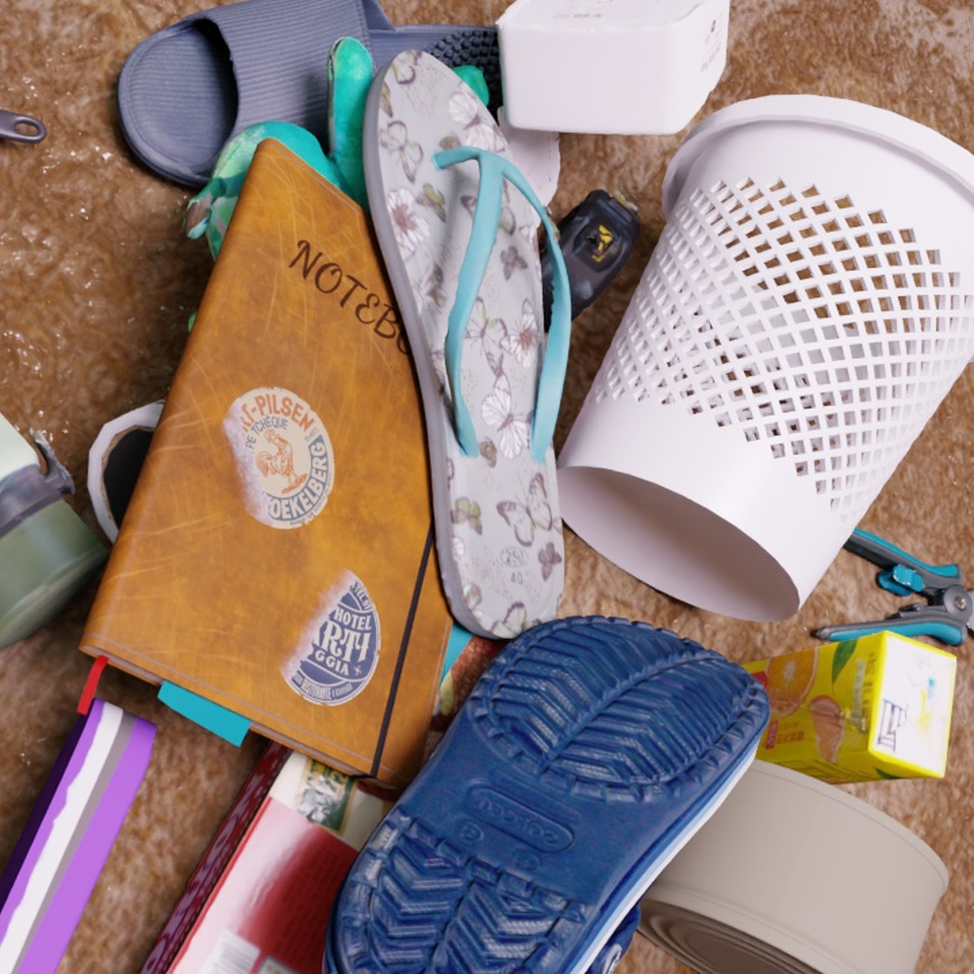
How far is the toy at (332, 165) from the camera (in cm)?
59.6
